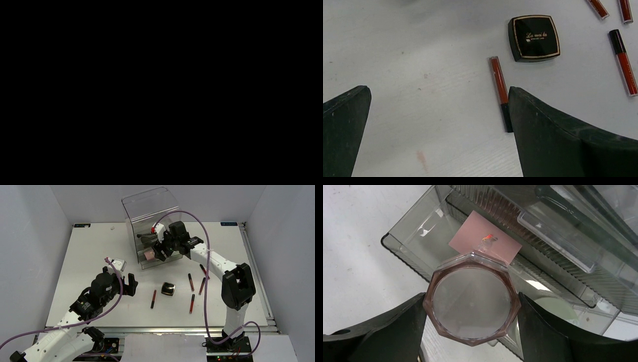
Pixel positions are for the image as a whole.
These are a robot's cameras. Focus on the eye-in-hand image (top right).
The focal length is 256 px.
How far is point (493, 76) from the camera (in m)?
0.357
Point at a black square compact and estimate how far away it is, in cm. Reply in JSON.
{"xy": [536, 38], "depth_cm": 36.0}
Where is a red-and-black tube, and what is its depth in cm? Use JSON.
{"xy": [500, 90], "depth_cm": 34.5}
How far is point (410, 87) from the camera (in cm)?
34.0
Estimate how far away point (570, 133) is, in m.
0.079
